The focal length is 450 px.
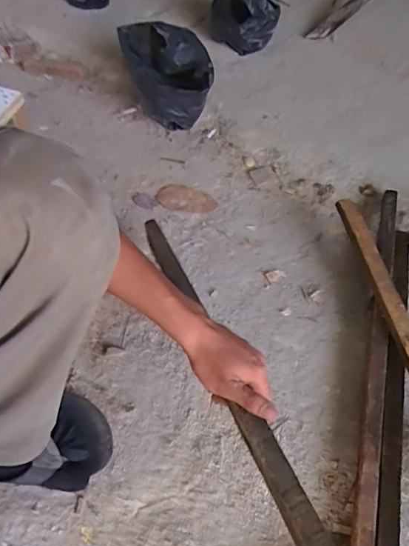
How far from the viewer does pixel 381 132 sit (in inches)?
41.05

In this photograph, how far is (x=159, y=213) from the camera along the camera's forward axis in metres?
0.861

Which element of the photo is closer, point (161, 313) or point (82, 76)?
point (161, 313)

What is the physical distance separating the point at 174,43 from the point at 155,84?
0.291 feet

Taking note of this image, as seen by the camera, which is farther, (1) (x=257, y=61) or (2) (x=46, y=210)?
(1) (x=257, y=61)

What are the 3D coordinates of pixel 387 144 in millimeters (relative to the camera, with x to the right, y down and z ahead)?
(419, -291, 1020)

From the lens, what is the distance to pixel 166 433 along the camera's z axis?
63.6 cm

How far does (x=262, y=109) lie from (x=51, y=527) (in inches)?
34.08

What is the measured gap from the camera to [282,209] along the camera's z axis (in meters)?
0.894

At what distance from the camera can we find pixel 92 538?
56.5cm

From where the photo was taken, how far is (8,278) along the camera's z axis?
27.7cm

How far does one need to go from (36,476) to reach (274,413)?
323 millimetres

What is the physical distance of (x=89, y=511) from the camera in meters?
0.584

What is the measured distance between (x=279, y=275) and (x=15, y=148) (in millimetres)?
574

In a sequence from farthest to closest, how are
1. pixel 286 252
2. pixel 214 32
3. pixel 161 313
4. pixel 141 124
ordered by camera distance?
pixel 214 32 > pixel 141 124 > pixel 286 252 > pixel 161 313

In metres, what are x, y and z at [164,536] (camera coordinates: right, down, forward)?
(-0.050, 0.336, 0.567)

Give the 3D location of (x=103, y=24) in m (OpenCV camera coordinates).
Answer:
(-0.256, -0.633, 1.199)

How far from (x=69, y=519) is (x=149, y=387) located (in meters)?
0.196

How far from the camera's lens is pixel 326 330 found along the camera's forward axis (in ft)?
2.410

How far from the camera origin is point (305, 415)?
654 millimetres

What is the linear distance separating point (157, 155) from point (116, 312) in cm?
37.8

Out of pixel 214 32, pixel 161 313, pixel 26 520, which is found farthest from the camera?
pixel 214 32

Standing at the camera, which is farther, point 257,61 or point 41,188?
point 257,61
